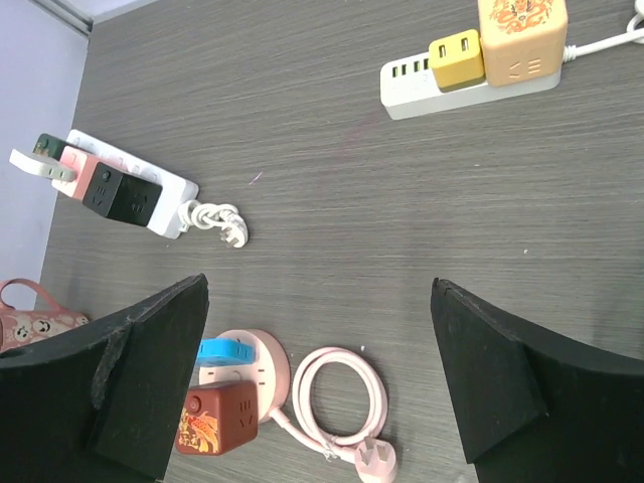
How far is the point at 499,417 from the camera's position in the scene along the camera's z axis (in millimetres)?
91

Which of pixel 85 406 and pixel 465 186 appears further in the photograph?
pixel 465 186

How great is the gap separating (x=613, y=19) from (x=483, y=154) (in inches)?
6.03

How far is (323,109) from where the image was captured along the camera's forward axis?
459mm

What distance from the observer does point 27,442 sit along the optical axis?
63 millimetres

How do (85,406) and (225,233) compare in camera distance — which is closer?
(85,406)

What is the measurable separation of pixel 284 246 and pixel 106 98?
465mm

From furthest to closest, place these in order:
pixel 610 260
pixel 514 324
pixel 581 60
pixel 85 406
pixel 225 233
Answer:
pixel 225 233, pixel 581 60, pixel 610 260, pixel 514 324, pixel 85 406

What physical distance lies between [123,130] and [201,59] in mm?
176

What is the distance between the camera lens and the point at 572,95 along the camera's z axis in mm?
343

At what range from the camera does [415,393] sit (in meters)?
0.356

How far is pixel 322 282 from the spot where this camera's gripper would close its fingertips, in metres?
0.270

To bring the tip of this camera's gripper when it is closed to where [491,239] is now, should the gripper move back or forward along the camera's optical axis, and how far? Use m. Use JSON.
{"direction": "forward", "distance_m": 0.202}

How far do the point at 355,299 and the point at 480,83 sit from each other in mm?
232

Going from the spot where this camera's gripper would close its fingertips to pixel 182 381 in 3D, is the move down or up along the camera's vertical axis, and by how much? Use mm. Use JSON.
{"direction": "down", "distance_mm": 27}

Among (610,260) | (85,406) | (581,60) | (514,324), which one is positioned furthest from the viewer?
(581,60)

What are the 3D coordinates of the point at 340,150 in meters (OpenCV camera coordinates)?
(0.019, -0.101, 0.438)

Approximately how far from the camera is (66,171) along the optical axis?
482 mm

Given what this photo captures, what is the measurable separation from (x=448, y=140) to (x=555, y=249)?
140mm

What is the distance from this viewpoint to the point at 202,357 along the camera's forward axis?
0.366 meters

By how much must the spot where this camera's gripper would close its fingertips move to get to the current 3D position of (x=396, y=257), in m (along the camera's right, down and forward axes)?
(0.075, -0.002, 0.238)

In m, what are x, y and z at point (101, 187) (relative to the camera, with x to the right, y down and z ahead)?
(-0.270, -0.065, 0.474)

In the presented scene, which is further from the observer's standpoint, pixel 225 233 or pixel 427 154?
pixel 225 233

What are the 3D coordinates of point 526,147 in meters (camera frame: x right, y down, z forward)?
(0.183, -0.084, 0.352)

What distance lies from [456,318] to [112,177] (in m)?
0.465

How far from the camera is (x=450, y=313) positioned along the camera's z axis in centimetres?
12.6

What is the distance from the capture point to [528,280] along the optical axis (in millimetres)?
332
